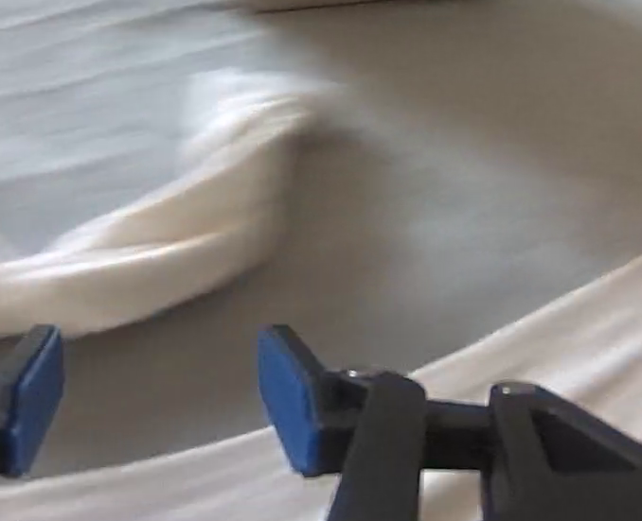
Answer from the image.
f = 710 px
**How far is pixel (25, 198) from me, looking through this camera? Measure in inches. Round it. Number only.**
10

**How far is pixel (632, 54) from me, looking through this camera? Measure in inches. Round it. Number only.**
16

**How far is pixel (241, 375) from me, looking through this camera? Measure in inches. Round it. Number only.**
8

**How far is pixel (253, 375) from me, looking through this camera? Measure in inches. Round it. Number only.**
8

**How far is pixel (628, 173) from me, looking through this camera? Measure in inches. Round it. Number only.**
12

**How far is pixel (303, 267) from me, looking through this camera? Measure in inches. Round it. Number only.**
10

**What's the 3D distance pixel (628, 173) to pixel (253, 375)? Measure in inches. Round it. Number only.**
8

**Are the camera and pixel (555, 355) less than 4.2 inches apart? Return a boolean.**
False

